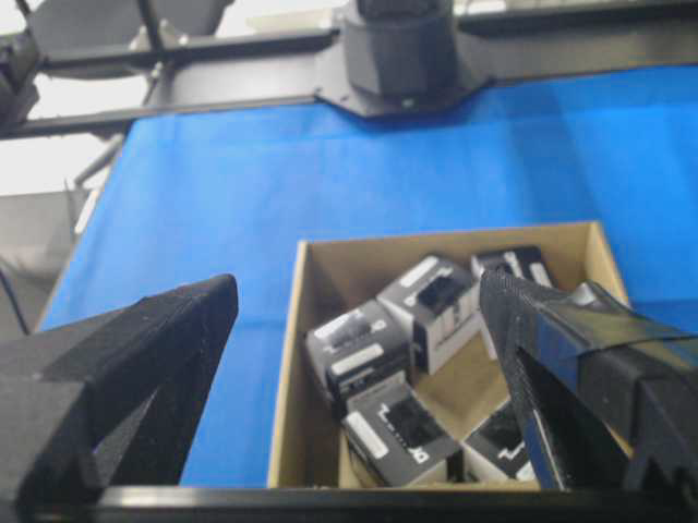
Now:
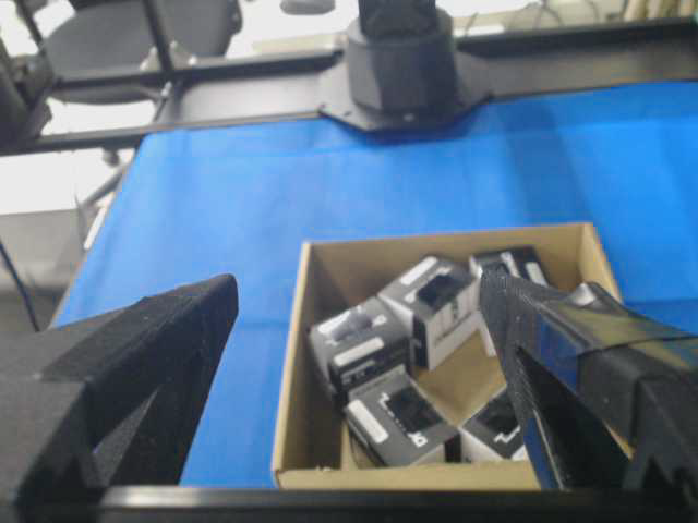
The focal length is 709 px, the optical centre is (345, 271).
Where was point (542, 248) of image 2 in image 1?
[547, 248]
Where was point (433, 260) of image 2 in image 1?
[434, 261]
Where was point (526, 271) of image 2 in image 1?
[530, 272]
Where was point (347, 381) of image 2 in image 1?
[345, 390]
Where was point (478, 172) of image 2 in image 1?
[479, 162]
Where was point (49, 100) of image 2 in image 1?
[36, 80]
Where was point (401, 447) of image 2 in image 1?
[402, 463]
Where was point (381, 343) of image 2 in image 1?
[380, 350]
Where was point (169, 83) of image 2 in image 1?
[160, 63]
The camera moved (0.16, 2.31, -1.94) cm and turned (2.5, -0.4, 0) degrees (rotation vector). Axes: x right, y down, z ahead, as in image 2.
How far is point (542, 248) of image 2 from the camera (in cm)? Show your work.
Same point in image 1: (547, 248)
Lens distortion: small
Corrected for the turn = (547, 248) rotated by (-2.5, 0.4, 0) degrees = (552, 279)
Parallax in y = 279 - 248 = 31 px
Pixels from centre = 279 - 271 = 8 px
Depth = (focal length * move down - pixels from centre * move ahead) / parallax = (709 * 2.31 - 8 * (-1.94)) / 31 = (1637.79 - (-15.52)) / 31 = 1653.31 / 31 = 53.3 cm
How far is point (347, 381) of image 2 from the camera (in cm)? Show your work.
Same point in image 1: (345, 390)
Lens distortion: small
Corrected for the turn = (345, 390) rotated by (-2.5, 0.4, 0) degrees = (350, 422)
Parallax in y = 422 - 381 = 41 px
Pixels from centre = 422 - 271 = 151 px
Depth = (focal length * move down - pixels from centre * move ahead) / parallax = (709 * 2.31 - 151 * (-1.94)) / 41 = (1637.79 - (-292.94)) / 41 = 1930.73 / 41 = 47.1 cm
